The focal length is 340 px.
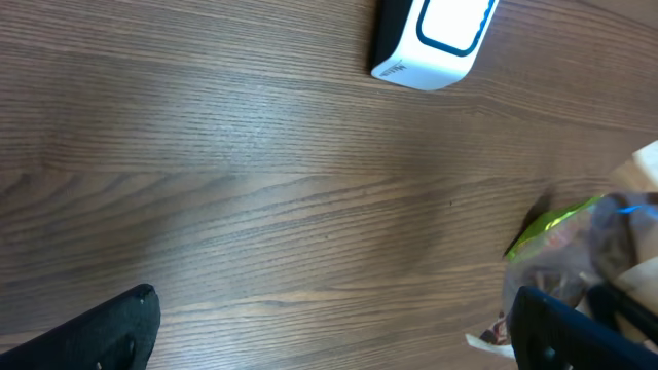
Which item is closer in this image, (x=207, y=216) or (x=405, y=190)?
(x=207, y=216)

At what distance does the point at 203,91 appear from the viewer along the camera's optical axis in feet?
0.932

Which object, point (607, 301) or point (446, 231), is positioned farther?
point (446, 231)

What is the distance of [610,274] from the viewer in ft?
0.684

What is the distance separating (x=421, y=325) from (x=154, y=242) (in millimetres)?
325

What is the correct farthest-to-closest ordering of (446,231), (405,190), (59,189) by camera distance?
1. (446,231)
2. (405,190)
3. (59,189)

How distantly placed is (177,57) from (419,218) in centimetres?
30.2

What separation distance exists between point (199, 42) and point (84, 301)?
232 mm

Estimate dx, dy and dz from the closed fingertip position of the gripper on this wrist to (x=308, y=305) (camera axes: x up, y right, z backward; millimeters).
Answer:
(-92, -21, -256)

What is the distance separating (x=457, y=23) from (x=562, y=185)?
0.356 meters

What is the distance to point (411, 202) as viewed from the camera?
39.1 centimetres

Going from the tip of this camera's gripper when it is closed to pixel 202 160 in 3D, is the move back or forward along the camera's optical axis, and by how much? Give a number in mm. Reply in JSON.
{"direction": "forward", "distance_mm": 195}

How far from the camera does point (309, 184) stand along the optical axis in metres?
0.335

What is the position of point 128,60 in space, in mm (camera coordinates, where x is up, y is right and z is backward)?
(99, -158, -259)

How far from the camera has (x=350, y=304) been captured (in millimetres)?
373

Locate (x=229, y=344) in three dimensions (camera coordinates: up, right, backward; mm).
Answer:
(-153, -97, -321)

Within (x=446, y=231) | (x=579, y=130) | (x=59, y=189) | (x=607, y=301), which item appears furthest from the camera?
(x=579, y=130)

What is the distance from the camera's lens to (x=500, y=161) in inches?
17.54

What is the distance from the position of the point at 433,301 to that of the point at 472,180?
0.163m

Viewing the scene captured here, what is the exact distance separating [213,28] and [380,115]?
0.597ft

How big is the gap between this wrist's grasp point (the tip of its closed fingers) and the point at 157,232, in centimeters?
23.7

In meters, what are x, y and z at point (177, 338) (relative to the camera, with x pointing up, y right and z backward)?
(-0.138, -0.138, -0.300)

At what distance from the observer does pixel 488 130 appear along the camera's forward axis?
0.429m

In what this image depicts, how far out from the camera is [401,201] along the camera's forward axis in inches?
15.14

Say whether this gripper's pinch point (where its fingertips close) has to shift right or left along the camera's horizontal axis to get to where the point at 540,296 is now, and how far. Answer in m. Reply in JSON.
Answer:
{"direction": "right", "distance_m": 0.052}

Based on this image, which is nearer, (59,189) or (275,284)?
(59,189)

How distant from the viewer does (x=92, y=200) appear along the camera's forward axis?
26.0 centimetres
